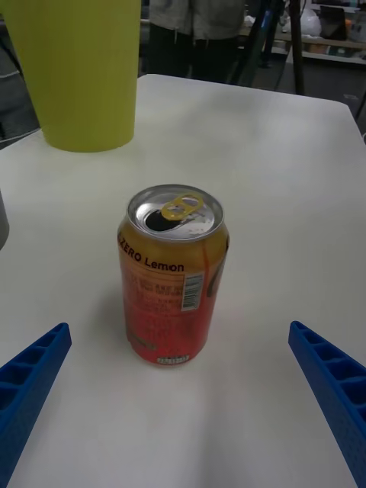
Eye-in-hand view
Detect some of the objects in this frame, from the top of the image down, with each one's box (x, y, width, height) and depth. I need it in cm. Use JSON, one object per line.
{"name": "yellow-green bucket", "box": [0, 0, 141, 152], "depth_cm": 40.5}
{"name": "black tripod", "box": [230, 0, 74, 95], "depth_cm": 127.3}

